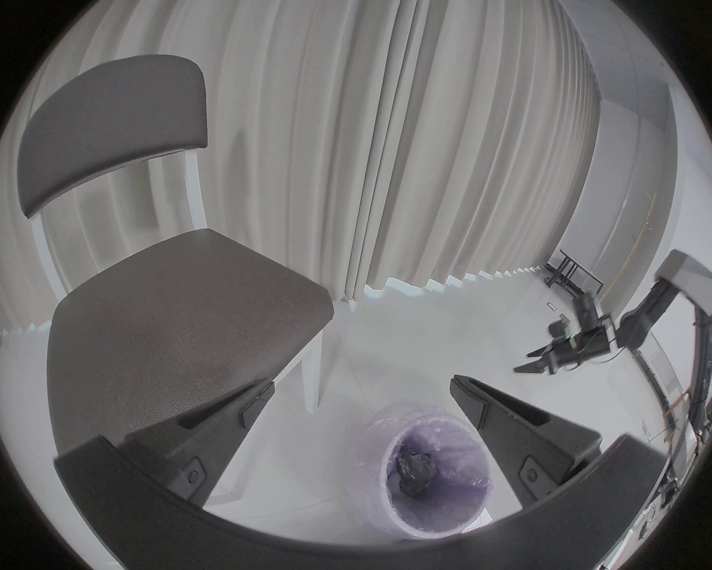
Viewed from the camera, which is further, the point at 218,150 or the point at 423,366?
the point at 423,366

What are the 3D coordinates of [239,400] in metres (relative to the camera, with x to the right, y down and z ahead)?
(-0.048, 0.046, 0.064)

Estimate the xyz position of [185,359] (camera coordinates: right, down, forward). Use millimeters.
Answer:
(-145, 62, 123)

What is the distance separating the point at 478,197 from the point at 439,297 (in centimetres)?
57.4

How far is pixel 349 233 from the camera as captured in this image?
64.9cm

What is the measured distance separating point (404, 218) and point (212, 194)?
0.701m

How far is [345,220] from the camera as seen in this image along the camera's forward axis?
2.050ft

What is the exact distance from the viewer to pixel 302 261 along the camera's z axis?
0.699m

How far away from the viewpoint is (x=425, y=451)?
0.313m

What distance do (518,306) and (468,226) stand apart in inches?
31.82

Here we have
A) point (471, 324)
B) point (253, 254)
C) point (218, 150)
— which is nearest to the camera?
point (253, 254)

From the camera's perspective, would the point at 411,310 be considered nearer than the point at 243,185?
No

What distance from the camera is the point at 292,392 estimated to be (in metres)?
0.518

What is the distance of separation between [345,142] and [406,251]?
587 millimetres

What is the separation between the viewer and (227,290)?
0.199 metres

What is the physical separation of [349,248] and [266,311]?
530 mm

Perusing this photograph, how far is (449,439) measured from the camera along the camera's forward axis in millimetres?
301

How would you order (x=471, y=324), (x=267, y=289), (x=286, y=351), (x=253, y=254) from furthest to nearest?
(x=471, y=324)
(x=253, y=254)
(x=267, y=289)
(x=286, y=351)

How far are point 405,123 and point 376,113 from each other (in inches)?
7.44

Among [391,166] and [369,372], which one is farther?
[369,372]

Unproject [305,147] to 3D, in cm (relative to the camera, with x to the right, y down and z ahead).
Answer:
(-15.0, -41.0, 47.8)

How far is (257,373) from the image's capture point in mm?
140

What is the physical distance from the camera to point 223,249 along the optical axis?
270 millimetres
